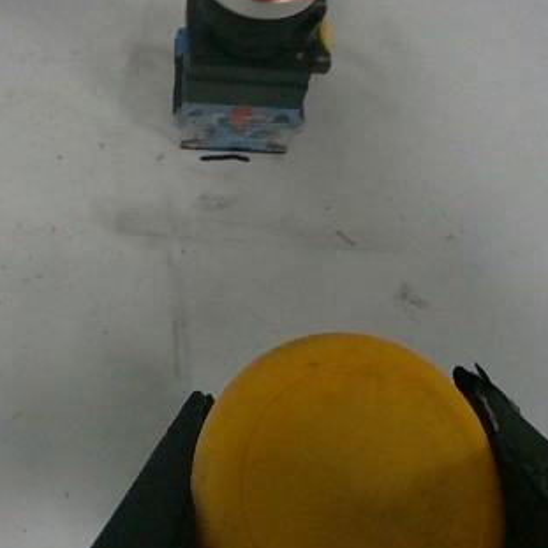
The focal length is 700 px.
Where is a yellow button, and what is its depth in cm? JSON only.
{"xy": [348, 499], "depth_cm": 7.8}
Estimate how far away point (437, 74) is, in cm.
23.3
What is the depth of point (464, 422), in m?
0.084
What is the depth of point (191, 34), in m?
0.176
